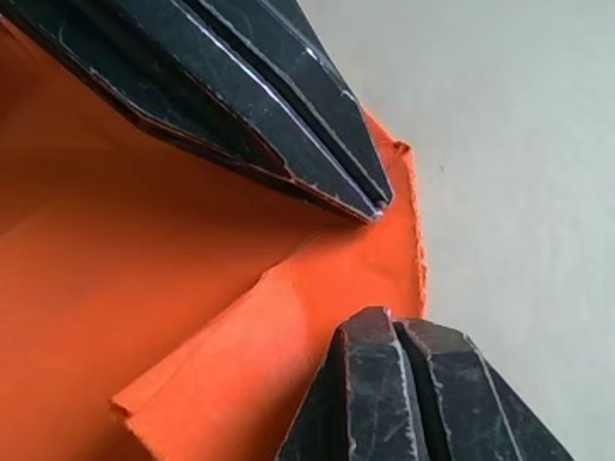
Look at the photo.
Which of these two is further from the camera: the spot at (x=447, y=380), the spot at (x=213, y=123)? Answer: That's the spot at (x=213, y=123).
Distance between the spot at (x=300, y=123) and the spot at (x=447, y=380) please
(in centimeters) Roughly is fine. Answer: I get 5 cm.
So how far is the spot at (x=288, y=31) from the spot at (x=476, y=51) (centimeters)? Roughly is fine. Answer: Around 5 cm, point to point.
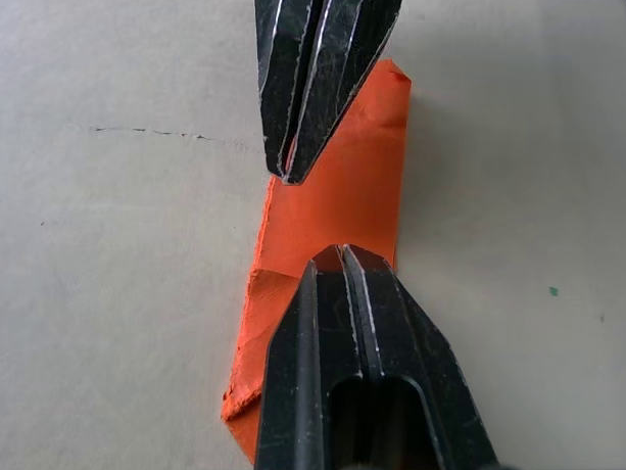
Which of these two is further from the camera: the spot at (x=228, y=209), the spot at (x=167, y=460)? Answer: That's the spot at (x=228, y=209).
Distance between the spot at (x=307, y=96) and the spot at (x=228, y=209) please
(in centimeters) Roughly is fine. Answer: I get 4 cm.
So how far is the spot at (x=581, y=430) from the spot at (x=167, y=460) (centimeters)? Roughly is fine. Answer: Around 10 cm, point to point.
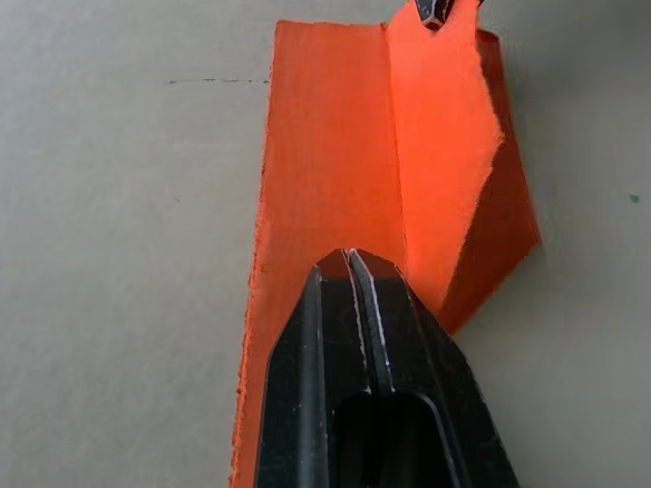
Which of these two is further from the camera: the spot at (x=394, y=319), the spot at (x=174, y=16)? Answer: That's the spot at (x=174, y=16).
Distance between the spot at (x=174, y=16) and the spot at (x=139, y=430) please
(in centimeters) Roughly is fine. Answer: I get 12 cm.
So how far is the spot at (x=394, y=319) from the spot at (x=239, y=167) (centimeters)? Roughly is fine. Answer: Around 7 cm, point to point.
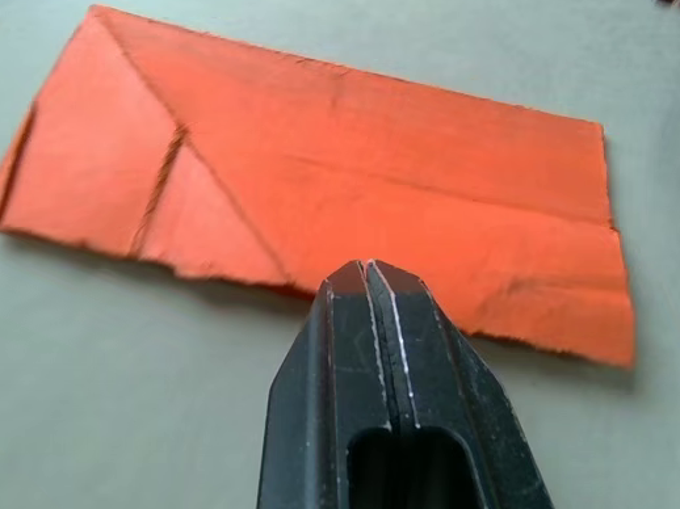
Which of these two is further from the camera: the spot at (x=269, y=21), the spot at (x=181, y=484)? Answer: That's the spot at (x=269, y=21).
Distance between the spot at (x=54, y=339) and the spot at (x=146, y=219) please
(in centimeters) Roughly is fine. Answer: I get 3 cm.
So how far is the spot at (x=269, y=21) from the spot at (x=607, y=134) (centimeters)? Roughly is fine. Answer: Around 10 cm, point to point.
